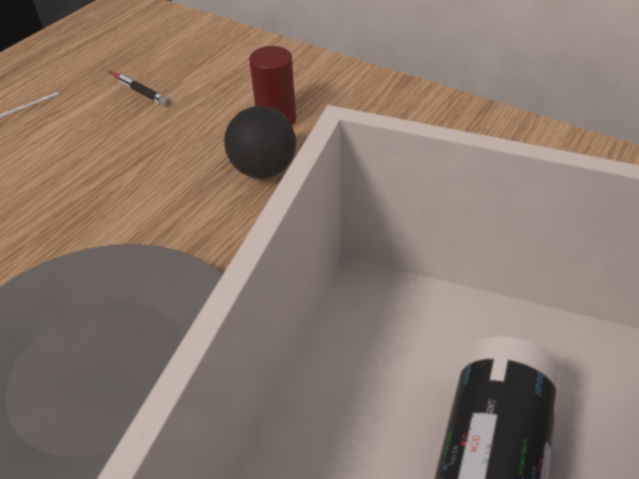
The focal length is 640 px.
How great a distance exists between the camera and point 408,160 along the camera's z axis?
37.7 cm

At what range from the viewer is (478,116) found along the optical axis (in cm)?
57.5

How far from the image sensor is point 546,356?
337 millimetres

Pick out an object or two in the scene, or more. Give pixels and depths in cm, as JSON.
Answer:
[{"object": "plate", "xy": [61, 374], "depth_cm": 39.6}, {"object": "ball", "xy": [260, 142], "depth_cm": 48.3}, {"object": "cylinder", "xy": [273, 80], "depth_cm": 53.0}, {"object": "pen", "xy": [142, 89], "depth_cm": 60.5}]

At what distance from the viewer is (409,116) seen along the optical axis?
578mm

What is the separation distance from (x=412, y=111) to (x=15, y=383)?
0.387 metres

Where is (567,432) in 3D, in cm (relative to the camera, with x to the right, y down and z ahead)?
(14.1, 11.0, 35.8)

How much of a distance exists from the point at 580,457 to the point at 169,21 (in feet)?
1.955

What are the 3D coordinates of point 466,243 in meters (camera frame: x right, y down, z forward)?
(0.094, 0.003, 0.407)

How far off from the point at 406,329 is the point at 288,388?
3.35 inches

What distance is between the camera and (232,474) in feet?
1.106

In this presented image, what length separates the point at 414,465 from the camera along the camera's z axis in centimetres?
34.8

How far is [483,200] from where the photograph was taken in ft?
1.240

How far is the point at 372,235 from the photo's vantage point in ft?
1.419
